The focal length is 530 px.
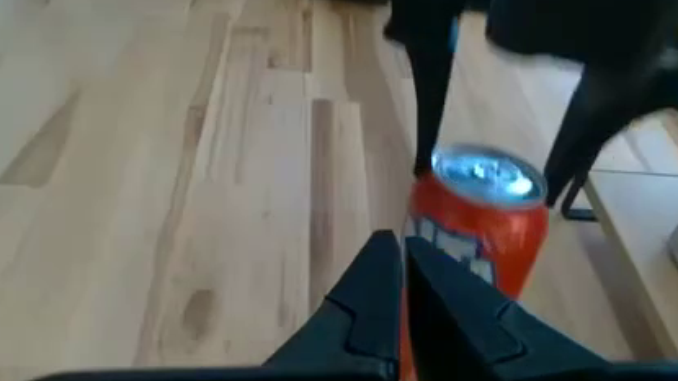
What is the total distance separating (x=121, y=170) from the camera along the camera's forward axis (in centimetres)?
39.1

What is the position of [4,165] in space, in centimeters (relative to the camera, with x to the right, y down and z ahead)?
(-23.4, -1.8, 37.8)

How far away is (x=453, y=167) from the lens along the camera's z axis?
25.1cm

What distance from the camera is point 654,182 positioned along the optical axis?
0.396 meters

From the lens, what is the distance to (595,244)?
40.7 centimetres

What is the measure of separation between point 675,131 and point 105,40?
22.82 inches

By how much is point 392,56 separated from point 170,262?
0.328 metres

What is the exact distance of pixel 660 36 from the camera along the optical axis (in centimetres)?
14.9

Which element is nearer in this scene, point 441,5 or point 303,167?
point 441,5

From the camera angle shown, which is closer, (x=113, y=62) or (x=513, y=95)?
(x=113, y=62)

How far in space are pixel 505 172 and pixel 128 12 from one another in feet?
1.465

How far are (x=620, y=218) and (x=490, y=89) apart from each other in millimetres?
218

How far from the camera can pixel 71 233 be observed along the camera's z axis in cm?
34.8

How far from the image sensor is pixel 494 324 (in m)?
0.067

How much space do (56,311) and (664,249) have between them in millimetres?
384

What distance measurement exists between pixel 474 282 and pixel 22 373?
0.288 meters

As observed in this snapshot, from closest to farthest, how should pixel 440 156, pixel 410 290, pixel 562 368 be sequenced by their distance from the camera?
1. pixel 562 368
2. pixel 410 290
3. pixel 440 156

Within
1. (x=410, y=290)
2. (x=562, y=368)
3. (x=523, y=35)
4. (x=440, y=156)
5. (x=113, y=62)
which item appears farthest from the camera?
(x=113, y=62)

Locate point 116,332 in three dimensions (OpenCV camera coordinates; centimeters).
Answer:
(-12.5, 8.0, 30.8)

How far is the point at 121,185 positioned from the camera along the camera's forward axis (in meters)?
0.381

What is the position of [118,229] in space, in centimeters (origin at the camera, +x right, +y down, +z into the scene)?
(-14.5, 2.5, 35.5)

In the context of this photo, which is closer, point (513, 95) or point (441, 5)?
point (441, 5)

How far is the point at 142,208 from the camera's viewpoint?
1.214ft
